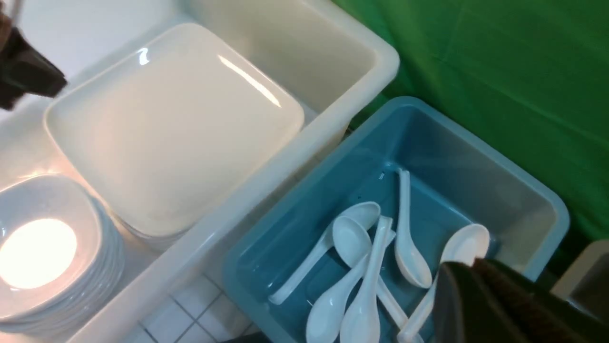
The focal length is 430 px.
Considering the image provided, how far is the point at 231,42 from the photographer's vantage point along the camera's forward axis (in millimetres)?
630

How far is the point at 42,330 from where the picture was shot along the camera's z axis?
38.1 centimetres

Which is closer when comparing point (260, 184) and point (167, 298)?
point (260, 184)

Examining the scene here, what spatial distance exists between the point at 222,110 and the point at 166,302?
227 mm

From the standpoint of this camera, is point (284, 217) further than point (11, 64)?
Yes

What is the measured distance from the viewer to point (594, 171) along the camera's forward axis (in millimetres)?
401

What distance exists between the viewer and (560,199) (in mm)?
443

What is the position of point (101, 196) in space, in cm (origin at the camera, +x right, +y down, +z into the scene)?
(-22.5, 1.8, 46.0)

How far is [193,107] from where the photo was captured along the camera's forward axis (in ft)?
1.724

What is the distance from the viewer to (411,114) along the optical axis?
49.1 cm

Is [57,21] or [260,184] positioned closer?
[260,184]

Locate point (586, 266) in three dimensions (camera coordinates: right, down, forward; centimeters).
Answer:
(26.2, 8.3, 41.6)

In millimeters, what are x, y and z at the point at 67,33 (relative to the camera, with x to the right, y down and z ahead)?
(-315, -187, 555)

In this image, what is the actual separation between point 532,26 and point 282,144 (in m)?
0.267

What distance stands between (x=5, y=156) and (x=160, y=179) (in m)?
0.219

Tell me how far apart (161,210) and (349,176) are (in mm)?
208

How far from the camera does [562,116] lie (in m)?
0.387

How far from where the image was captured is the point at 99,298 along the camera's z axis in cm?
40.1

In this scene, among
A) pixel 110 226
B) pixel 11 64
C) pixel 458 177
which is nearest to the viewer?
pixel 11 64

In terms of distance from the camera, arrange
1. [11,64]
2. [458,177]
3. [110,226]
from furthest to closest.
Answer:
[458,177]
[110,226]
[11,64]

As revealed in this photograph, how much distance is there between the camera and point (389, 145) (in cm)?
52.6

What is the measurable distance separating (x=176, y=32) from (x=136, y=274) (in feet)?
0.998

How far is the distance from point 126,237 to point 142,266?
0.035 m
